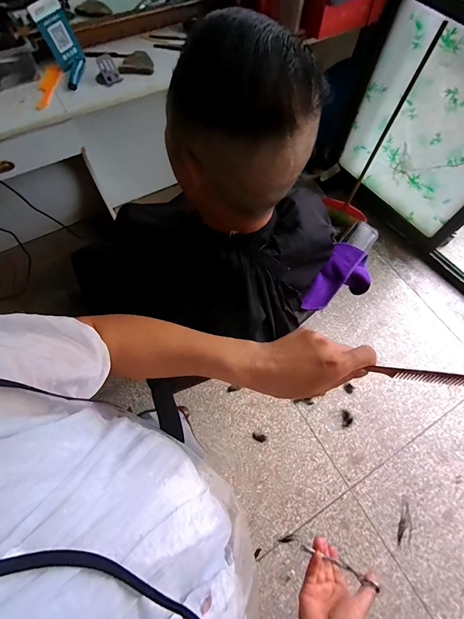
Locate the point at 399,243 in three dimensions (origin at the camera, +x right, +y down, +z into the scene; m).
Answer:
(0.957, -0.378, 1.676)

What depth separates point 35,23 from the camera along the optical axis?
0.933m

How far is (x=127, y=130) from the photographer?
50.03 inches

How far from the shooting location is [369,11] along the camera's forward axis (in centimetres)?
116.8

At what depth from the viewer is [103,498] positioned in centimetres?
19.0

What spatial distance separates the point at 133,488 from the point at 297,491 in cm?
118.7

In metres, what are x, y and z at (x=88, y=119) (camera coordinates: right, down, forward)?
(-0.540, -0.715, 1.106)

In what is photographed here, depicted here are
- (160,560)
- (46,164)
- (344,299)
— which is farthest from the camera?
(344,299)

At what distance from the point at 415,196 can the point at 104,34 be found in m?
1.567

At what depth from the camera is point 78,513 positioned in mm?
172

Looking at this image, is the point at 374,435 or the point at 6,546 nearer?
the point at 6,546

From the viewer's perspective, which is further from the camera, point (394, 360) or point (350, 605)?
point (394, 360)

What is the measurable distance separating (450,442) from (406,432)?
191 mm

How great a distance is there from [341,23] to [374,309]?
1.225 meters

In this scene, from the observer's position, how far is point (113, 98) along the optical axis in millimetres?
1115

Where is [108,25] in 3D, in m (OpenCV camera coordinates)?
(-0.485, -1.116, 1.158)

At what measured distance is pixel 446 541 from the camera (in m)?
1.115

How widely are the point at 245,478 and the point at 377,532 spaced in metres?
0.539

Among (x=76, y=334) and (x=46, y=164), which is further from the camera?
(x=46, y=164)

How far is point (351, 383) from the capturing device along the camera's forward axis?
1361 millimetres

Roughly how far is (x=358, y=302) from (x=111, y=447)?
4.974 ft

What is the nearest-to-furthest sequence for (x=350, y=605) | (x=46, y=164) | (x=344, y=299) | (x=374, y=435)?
(x=350, y=605)
(x=46, y=164)
(x=374, y=435)
(x=344, y=299)

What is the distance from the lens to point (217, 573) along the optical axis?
0.780 feet
